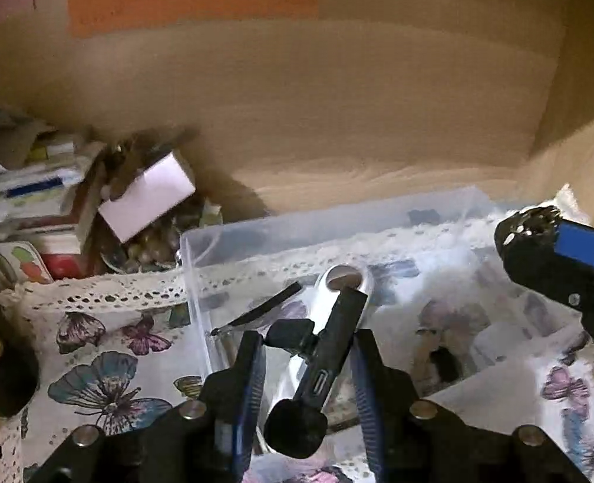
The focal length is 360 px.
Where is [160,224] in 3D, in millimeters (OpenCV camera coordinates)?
(-109, -14, 274)

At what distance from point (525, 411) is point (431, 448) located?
0.729ft

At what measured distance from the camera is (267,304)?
10.95 inches

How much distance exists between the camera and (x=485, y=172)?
420 millimetres

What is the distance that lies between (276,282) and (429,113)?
0.235 metres

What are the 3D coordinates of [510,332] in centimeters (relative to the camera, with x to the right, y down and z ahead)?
(15.4, 6.6, 22.4)

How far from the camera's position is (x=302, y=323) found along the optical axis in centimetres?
12.8

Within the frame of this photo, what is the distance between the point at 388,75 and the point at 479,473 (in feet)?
1.082

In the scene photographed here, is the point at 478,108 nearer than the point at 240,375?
No

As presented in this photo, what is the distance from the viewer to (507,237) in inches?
5.41

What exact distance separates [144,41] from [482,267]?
369 mm

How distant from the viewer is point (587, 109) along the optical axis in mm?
302

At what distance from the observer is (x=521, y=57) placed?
0.317 m

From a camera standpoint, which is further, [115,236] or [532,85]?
[532,85]

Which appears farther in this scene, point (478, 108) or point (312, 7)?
point (478, 108)

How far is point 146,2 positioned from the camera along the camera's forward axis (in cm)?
21.7

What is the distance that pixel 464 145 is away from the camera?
0.385 metres

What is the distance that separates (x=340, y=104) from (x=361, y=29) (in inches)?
2.95

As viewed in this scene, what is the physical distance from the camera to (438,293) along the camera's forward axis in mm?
300

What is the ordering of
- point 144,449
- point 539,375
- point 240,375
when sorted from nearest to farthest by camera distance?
point 144,449 → point 240,375 → point 539,375

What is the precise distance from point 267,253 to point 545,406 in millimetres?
260

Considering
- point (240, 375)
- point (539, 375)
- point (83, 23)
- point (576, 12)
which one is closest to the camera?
point (240, 375)

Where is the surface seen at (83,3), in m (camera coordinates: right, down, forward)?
(-0.167, -0.185, 0.199)
